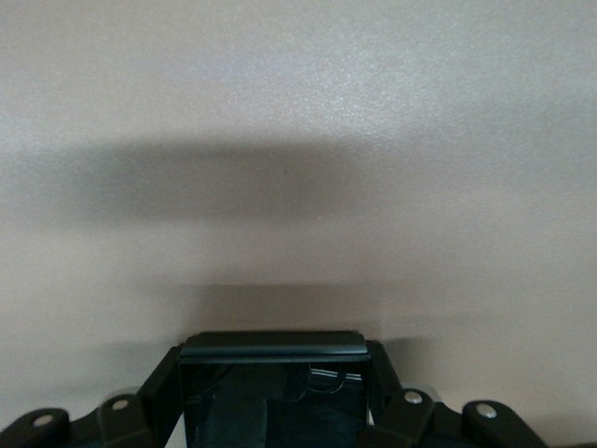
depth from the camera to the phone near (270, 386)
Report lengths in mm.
132 mm
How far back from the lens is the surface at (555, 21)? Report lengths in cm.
11.6 cm
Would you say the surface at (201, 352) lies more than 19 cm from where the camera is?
no
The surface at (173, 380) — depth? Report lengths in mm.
130 mm
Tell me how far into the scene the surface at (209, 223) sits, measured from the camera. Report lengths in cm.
13.3 cm
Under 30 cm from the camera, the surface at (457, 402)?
yes
